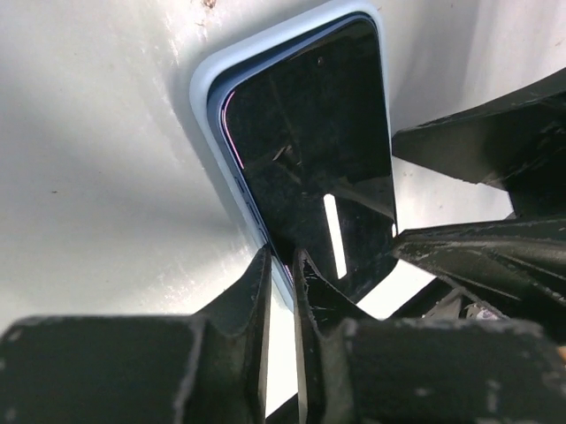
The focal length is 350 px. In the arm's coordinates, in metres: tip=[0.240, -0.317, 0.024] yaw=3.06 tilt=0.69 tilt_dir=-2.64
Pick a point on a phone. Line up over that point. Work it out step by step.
Phone: pixel (289, 102)
Going straight down, the gripper lands at: (261, 238)
Error right in the picture ≈ 0.002 m
Error up in the picture ≈ 0.064 m
Picture right, in the arm's axes = (cos(yaw), sin(yaw)) = (cos(3.06), sin(3.06)) = (-0.997, 0.082)
Picture up, in the arm's axes = (-sin(yaw), cos(yaw)) = (-0.082, -0.997)
Move = error right · picture right + error up · picture up = 0.002 · (-0.997, 0.082) + 0.064 · (-0.082, -0.997) = (-0.007, -0.064) m
Target = tip + move = (0.240, -0.317) + (-0.007, -0.064) = (0.233, -0.381) m
Length of the move = √((-0.007)² + (-0.064)²) = 0.064 m
Lined up before moving (within 0.02 m)? 0.064 ≥ 0.02, so no
